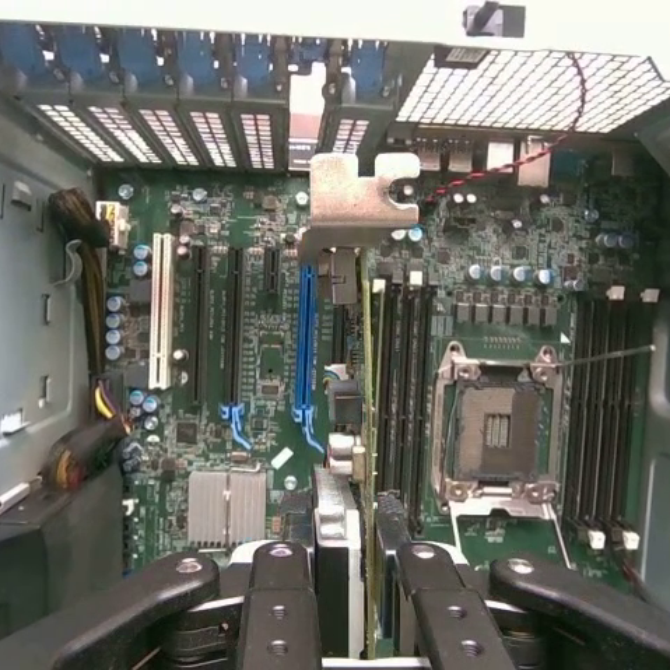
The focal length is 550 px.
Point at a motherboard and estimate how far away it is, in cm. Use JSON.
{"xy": [231, 355], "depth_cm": 31.7}
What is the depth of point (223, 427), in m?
0.320
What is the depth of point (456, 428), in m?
0.324
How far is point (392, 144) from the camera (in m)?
0.296
